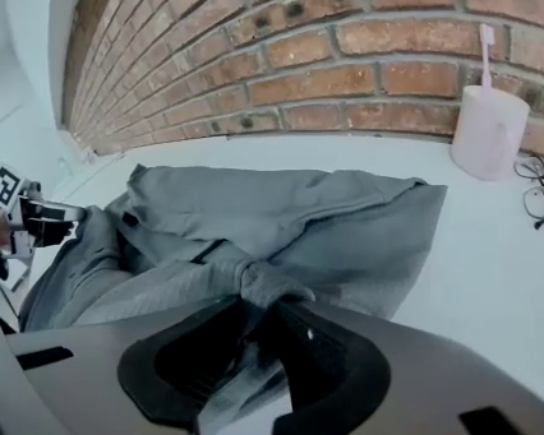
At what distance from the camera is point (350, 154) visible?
0.270 metres

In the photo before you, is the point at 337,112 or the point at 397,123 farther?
the point at 337,112

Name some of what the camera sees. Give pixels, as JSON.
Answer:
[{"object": "garment", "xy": [271, 285]}]

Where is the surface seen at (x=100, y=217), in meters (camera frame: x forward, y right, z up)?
(0.241, -0.274, -0.004)

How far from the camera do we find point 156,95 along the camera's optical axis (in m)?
0.468

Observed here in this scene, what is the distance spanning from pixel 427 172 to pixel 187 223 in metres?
0.295

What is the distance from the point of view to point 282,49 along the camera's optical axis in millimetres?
251

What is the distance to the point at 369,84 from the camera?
23.5 cm

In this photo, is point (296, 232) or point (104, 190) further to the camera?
point (104, 190)

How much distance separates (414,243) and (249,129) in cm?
38.8

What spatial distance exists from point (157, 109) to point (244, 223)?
2.003ft

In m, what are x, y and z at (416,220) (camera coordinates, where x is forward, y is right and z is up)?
(0.151, 0.128, -0.004)

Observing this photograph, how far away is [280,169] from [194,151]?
290 millimetres

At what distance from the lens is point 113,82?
1.700 feet

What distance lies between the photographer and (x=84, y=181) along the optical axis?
2.702 feet

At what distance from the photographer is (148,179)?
30.9 cm

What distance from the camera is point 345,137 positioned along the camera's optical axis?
0.308 m

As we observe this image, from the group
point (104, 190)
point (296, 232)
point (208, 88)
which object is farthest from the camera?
point (104, 190)
